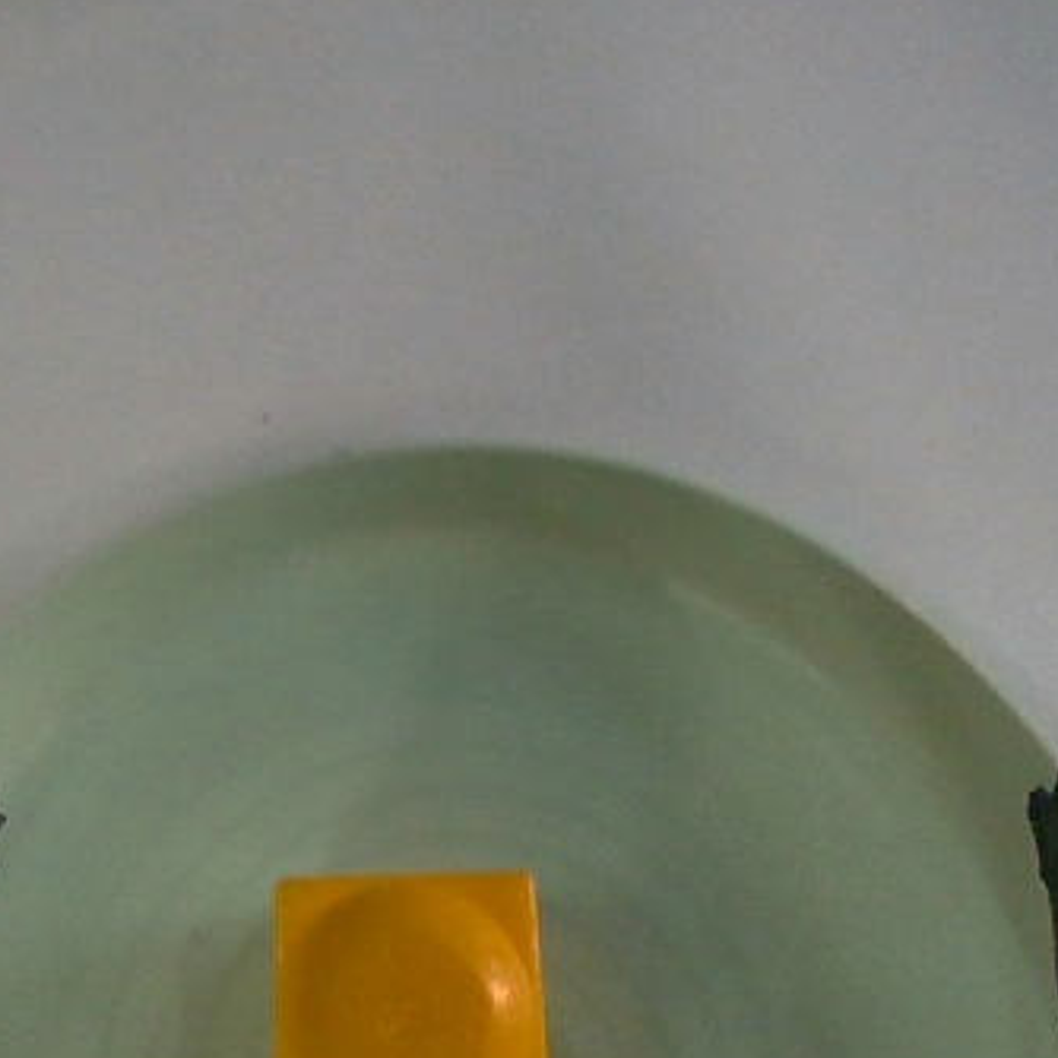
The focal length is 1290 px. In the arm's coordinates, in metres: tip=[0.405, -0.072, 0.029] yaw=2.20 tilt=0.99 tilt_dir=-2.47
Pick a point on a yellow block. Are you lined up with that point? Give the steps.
Yellow block: pixel (416, 1046)
Where the gripper would land if lowered straight down: (505, 872)
Gap right in the picture: about -0.010 m
Gap up in the picture: about -0.015 m
Picture right, in the arm's axes = (cos(yaw), sin(yaw)) = (cos(2.20), sin(2.20)) = (-0.589, 0.808)
Picture up, in the arm's axes = (-sin(yaw), cos(yaw)) = (-0.808, -0.589)
Move = gap right * picture right + gap up * picture up = -0.010 * (-0.589, 0.808) + (-0.015) * (-0.808, -0.589) = (0.018, 0.001) m
Goal = tip + move = (0.405, -0.072) + (0.018, 0.001) = (0.423, -0.071) m
Distance to move = sqrt(0.018^2 + 0.001^2) = 0.018 m
Lined up (within 0.02 m)? 0.018 < 0.02, so yes
